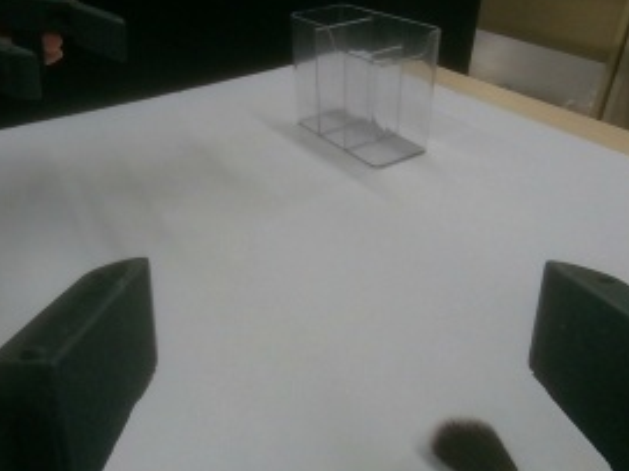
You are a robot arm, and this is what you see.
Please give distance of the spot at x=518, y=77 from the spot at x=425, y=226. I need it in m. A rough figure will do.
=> 2.42
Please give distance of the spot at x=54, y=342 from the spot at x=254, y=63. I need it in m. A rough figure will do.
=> 1.13
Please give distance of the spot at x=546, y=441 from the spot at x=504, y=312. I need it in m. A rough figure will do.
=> 0.08
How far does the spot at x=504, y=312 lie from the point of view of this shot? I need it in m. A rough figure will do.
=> 0.28
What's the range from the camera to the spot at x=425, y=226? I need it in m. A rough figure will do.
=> 0.36
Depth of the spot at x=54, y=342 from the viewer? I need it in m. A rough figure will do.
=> 0.06
